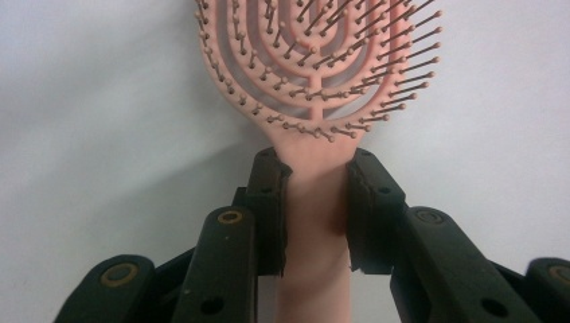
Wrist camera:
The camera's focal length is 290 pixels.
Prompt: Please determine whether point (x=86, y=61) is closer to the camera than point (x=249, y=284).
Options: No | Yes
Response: No

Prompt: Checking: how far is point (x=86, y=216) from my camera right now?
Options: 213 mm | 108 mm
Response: 108 mm

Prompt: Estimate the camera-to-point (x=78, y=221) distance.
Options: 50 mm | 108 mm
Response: 108 mm

